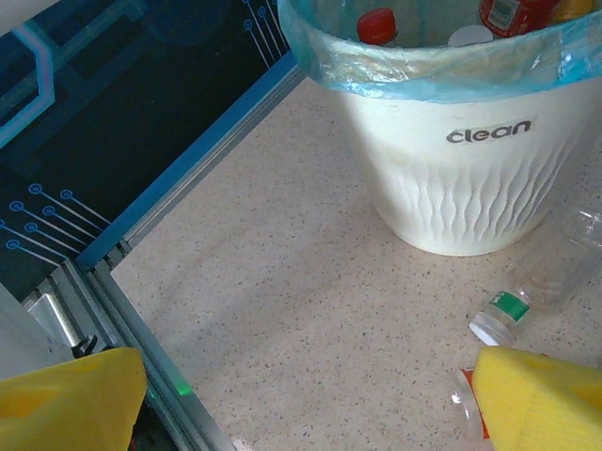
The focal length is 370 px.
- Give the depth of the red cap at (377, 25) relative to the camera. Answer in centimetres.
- Roughly 29.4 cm.
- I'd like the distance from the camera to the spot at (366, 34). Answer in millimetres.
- The depth is 298 mm.
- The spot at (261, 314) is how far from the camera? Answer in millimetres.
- It's roughly 475 mm from the lens.
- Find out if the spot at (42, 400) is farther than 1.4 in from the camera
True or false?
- true
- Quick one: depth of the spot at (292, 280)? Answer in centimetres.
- Somewhere near 48.5 cm.
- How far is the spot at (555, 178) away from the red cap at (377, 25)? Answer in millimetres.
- About 195 mm apart.
